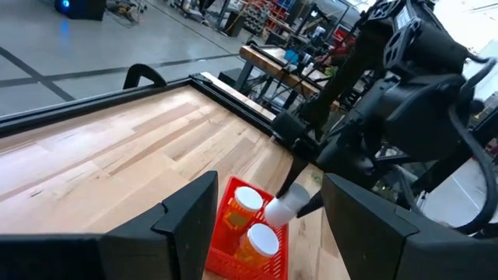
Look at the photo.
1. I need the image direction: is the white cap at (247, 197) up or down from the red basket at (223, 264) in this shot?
up
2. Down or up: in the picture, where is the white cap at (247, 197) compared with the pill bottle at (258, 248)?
up
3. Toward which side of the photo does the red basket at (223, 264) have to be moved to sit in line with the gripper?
right
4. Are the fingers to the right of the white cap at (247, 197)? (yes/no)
Yes
